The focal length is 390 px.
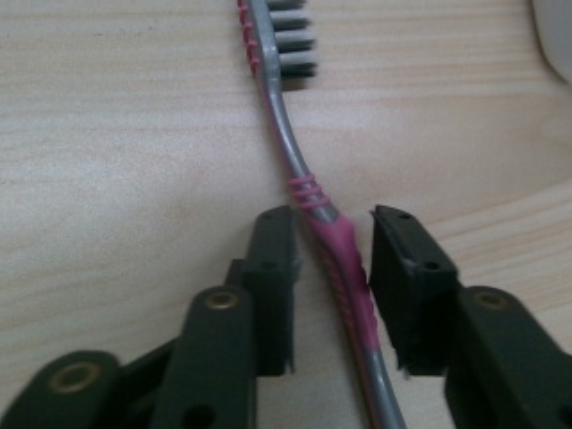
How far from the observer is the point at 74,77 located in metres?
0.101

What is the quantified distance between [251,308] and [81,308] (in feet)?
0.197

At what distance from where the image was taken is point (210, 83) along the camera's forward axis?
108 mm

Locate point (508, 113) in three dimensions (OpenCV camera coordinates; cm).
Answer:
(7.5, -3.4, 12.7)

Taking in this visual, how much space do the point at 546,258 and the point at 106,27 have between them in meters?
0.155

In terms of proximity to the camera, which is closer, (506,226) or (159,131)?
(159,131)

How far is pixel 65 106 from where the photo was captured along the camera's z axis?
10.1 cm

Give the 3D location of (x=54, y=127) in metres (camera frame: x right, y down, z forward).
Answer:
(-0.059, -0.022, 0.101)

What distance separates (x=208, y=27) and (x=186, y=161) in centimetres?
3.8

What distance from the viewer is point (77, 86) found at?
101 mm

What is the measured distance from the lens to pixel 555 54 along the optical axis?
12.2 cm

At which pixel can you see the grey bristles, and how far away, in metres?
(292, 42), 0.105 metres

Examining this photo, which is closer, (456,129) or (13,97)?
(13,97)

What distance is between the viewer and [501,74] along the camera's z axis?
0.415 ft

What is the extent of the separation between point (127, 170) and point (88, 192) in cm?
1.1

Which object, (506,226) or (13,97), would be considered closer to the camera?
(13,97)

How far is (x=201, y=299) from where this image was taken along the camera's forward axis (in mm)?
70

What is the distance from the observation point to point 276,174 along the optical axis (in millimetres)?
112
